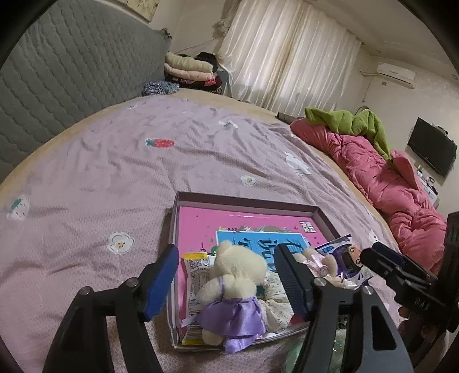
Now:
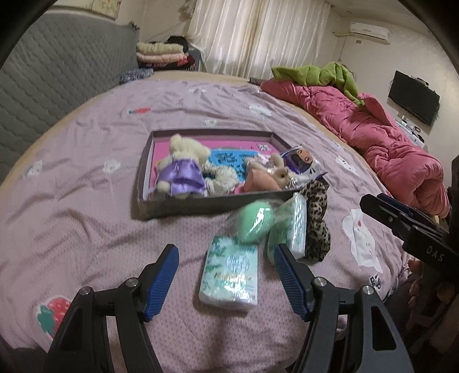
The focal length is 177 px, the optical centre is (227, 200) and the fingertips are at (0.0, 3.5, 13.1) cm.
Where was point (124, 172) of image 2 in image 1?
[139, 260]
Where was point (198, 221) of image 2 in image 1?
[245, 357]
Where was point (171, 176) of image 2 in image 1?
[227, 328]
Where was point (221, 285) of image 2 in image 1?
out of view
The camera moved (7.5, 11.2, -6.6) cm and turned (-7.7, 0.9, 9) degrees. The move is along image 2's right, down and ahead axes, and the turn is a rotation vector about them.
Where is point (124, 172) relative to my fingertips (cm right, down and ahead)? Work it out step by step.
In image 1: (139, 260)
Lens distortion: too large to triangulate
Estimated depth ~ 26.5 cm
Right of the camera ~ -17.7 cm
Down from the camera ~ -4.9 cm
From the fingertips = (right, down, depth) - fingertips = (-17.7, -4.9, 26.5) - (0.0, 3.5, 13.1) = (-17.7, -8.4, 13.4) cm
Between the fingers? no
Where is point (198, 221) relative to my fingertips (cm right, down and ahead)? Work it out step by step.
In image 1: (245, 357)
Lens distortion: too large to triangulate
Estimated depth ~ 21.3 cm
Right of the camera = (x - centre x) * depth / focal length = (198 - 227) * 21.3 / 177 = -3.5 cm
Down from the camera = (y - centre y) * depth / focal length = (221 - 200) * 21.3 / 177 = 2.5 cm
From the fingertips = (right, down, depth) - fingertips = (-3.5, 2.5, 21.3) - (0.0, 3.5, 13.1) = (-3.5, -1.0, 8.2) cm
Between the fingers? no
